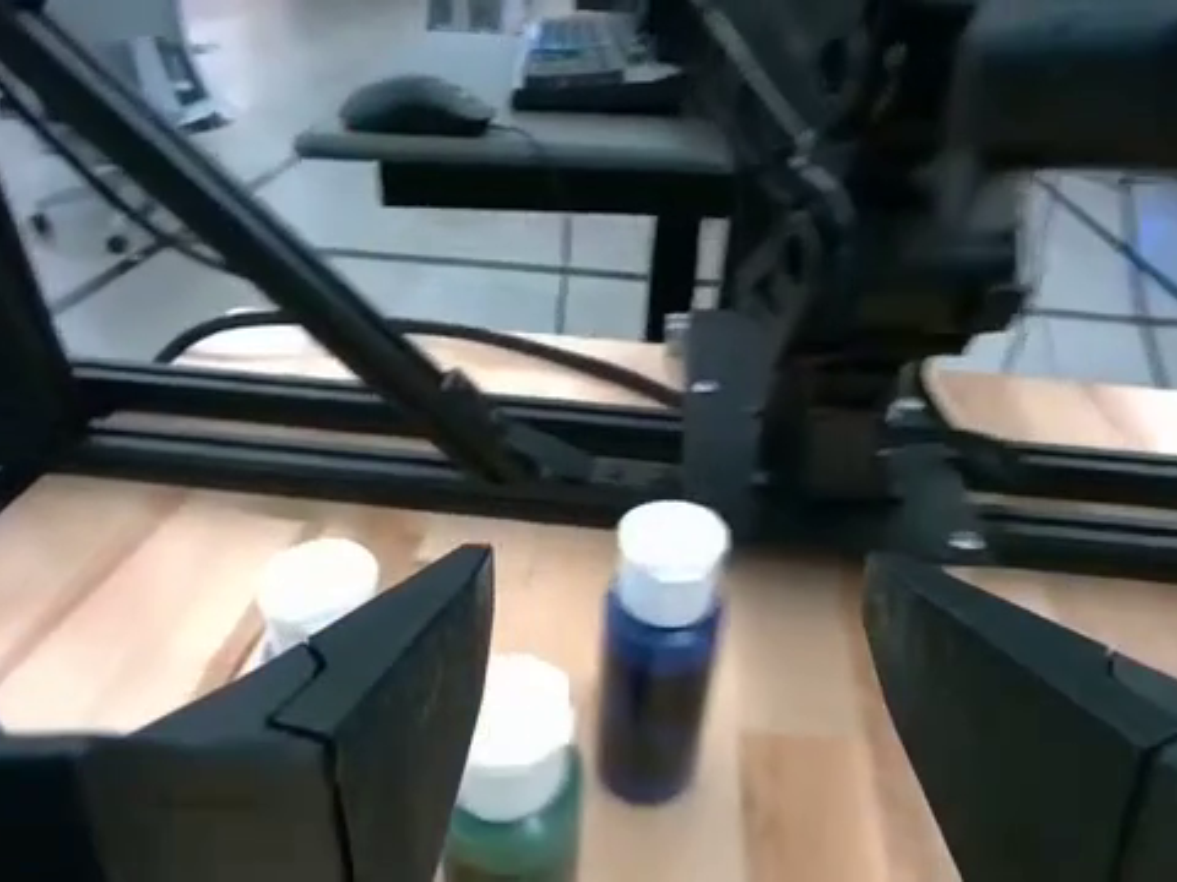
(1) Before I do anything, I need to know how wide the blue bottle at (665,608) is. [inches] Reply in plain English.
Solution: The blue bottle at (665,608) has a width of 1.2 inches.
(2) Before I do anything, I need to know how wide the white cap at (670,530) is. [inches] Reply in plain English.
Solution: The white cap at (670,530) has a width of 1.0 inches.
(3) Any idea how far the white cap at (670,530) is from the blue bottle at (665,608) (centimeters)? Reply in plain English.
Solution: Straight-line distance, the white cap at (670,530) to the blue bottle at (665,608): 2.0 centimeters.
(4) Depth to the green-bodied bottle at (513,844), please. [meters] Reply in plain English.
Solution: In camera coordinates, the green-bodied bottle at (513,844) has a depth of 0.164 meters.
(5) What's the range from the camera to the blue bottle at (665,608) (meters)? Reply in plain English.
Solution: The depth of the blue bottle at (665,608) is 0.205 meters.
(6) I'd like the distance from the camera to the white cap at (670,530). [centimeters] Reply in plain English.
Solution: The camera sees the white cap at (670,530) at a depth of 20.8 centimeters.
